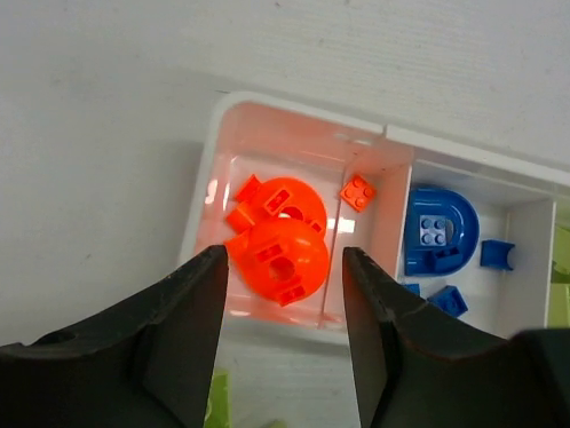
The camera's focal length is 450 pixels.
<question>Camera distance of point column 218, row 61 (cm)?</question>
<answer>25.7 centimetres</answer>
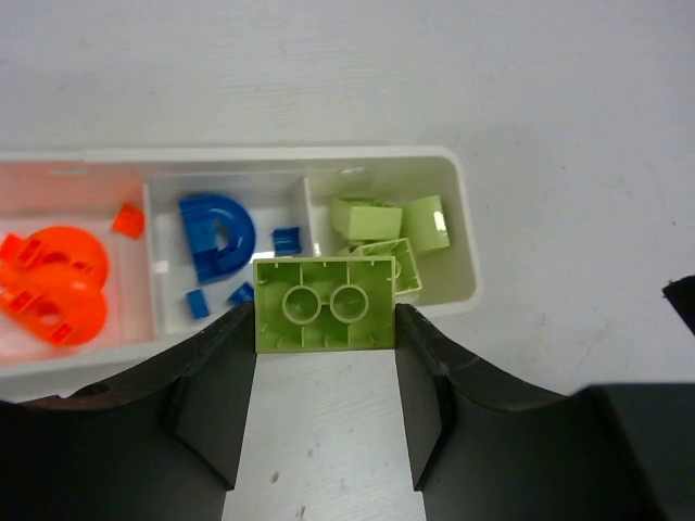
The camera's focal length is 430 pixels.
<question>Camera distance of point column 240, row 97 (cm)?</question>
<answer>28.7 centimetres</answer>
